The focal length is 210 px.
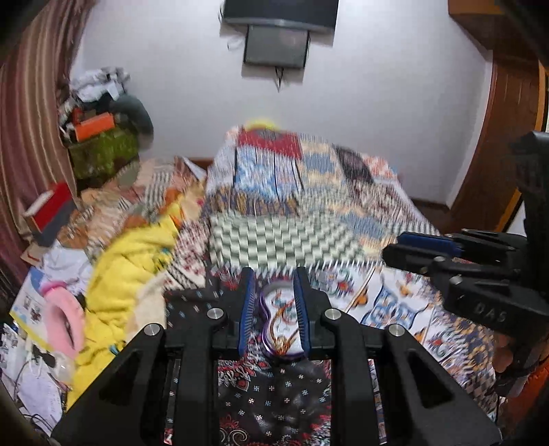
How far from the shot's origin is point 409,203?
0.682m

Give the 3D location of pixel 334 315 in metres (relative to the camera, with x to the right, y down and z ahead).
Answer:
(0.023, 0.038, 0.076)

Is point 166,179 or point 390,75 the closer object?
point 166,179

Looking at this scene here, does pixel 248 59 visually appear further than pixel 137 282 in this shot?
Yes

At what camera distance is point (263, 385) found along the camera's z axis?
176mm

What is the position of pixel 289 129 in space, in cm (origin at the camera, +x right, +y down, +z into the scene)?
(10.1, -66.3, 143.3)

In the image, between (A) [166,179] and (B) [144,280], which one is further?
(A) [166,179]

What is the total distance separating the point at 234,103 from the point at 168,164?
711mm

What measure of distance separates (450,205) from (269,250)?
247.5cm

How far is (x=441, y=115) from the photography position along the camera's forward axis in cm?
125.2

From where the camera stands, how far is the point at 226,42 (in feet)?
3.268

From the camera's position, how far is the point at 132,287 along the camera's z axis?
30.1 centimetres

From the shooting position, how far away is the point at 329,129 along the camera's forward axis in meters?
1.428

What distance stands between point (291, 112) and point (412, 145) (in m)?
1.102

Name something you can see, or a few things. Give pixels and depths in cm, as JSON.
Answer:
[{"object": "patterned bedspread", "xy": [395, 308], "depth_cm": 27.4}]

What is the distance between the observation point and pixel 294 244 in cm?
34.1

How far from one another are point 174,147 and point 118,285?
4.736ft

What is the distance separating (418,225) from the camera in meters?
0.565
